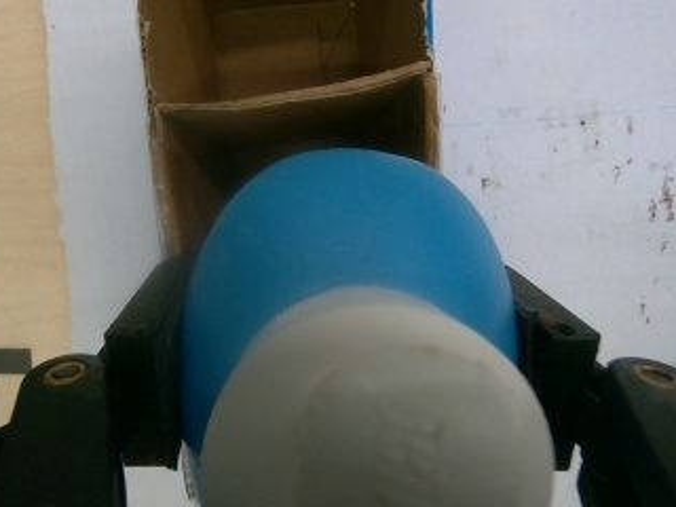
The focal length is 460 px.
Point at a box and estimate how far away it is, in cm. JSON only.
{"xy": [284, 79], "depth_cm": 31.2}
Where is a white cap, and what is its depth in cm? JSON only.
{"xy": [377, 412], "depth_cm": 5.2}
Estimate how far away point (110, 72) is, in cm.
32.8
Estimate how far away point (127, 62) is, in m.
0.327
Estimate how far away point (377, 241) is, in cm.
7.2
